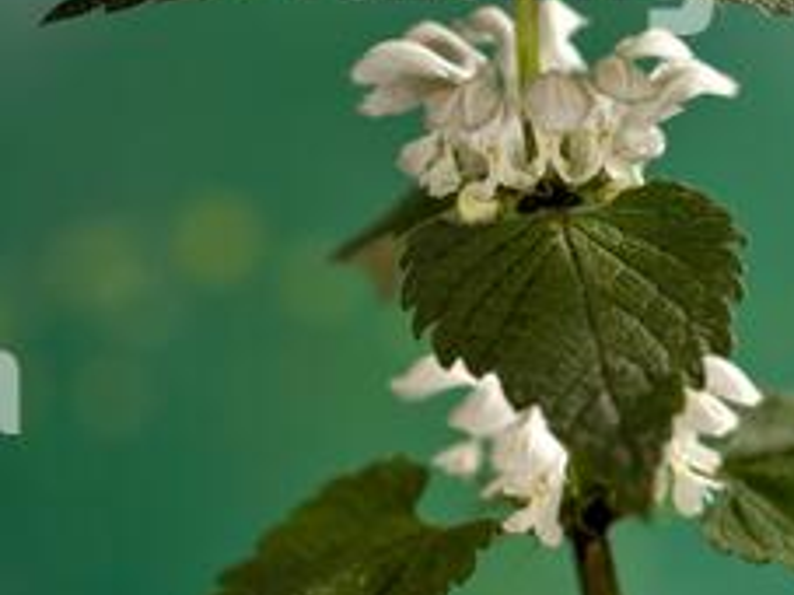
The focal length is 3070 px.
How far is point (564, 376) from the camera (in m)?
0.286
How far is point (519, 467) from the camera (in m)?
0.337
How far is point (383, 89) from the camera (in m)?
0.347
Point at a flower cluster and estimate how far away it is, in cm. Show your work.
Pixel: (533, 117)
Edges: (362, 106), (736, 89)
Size in the image = sqrt((736 - 362)^2 + (106 - 89)^2) = 374 px
True size ≈ 4.1 cm
Distance = focal length * true size / size in the image = 3070 * 4.1 / 374 = 33.7 cm
